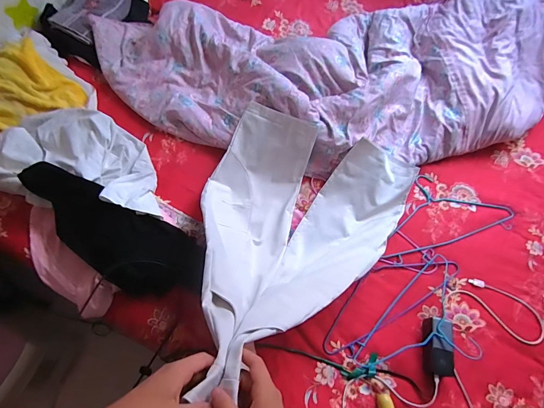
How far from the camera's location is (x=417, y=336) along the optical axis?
82.6cm

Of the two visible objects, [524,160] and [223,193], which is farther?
[524,160]

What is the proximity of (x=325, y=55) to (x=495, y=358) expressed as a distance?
0.922 m

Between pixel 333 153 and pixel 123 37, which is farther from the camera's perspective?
pixel 123 37

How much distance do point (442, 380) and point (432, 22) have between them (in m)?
1.105

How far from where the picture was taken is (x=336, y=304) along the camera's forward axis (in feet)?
2.794

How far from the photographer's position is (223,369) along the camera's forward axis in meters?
0.409

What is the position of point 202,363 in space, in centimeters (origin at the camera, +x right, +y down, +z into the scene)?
(-8.6, 19.6, 40.4)

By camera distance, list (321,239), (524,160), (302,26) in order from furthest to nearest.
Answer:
(302,26) > (524,160) > (321,239)

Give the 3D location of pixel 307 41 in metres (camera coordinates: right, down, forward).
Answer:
(0.112, -0.517, 1.040)

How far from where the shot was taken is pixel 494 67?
1.045m

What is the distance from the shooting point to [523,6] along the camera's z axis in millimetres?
1087

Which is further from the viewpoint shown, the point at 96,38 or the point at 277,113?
the point at 96,38

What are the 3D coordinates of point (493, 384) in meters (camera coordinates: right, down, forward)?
(0.518, 0.421, 0.780)

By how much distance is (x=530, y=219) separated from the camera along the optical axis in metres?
0.945

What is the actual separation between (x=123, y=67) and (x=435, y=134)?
3.318 feet

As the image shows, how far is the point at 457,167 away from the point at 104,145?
105.5 cm

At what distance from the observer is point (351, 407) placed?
76.0 cm

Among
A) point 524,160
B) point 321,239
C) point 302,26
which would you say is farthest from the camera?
point 302,26

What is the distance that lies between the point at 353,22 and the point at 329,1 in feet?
0.653

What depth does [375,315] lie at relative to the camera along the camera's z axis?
846mm

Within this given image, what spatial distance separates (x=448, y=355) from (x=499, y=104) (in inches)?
29.11

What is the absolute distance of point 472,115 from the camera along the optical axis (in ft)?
3.271
